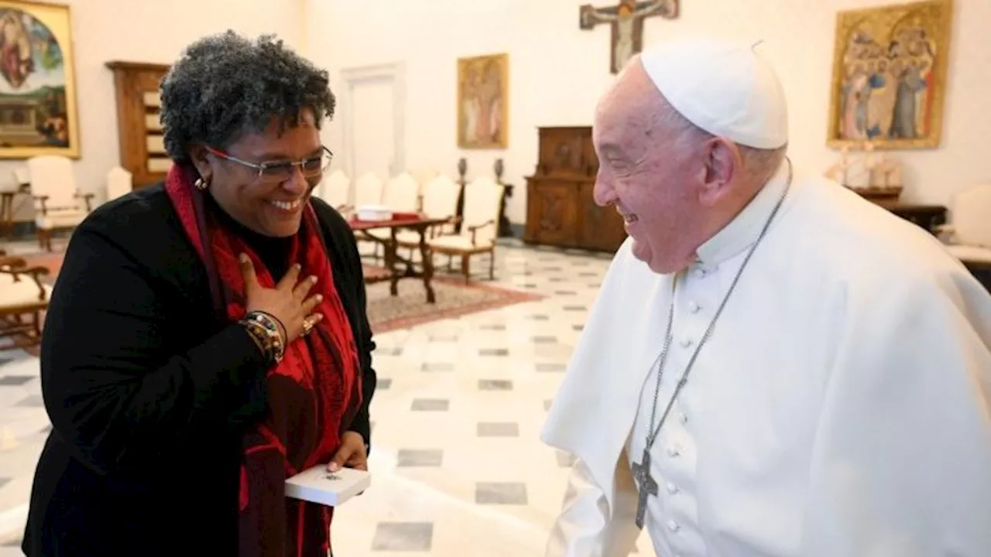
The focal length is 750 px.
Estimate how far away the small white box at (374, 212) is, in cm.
678.1
